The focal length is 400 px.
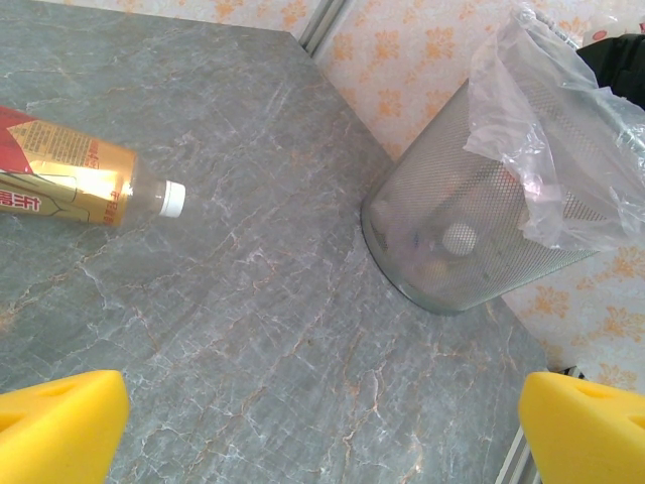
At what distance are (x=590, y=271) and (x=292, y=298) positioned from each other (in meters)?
0.45

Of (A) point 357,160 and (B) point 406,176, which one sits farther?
(A) point 357,160

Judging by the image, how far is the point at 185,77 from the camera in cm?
49.7

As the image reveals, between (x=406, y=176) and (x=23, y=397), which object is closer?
(x=23, y=397)

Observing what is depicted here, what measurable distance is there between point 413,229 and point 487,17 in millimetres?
352

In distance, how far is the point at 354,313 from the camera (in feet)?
1.42

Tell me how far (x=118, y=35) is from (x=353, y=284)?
1.341ft

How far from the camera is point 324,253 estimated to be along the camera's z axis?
0.46m

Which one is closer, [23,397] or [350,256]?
[23,397]

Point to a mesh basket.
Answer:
(474, 243)

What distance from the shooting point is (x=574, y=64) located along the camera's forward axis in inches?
11.71

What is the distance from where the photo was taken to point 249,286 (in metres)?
0.38

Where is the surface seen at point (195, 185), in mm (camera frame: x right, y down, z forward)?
(-127, -60, 411)

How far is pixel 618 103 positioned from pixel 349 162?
35.0 centimetres

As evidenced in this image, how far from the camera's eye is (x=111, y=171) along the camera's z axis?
11.50 inches

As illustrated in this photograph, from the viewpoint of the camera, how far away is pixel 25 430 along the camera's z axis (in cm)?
6.4

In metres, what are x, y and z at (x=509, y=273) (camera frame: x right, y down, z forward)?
(0.209, 0.034, 0.429)

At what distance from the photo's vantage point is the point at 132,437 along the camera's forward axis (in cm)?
26.5
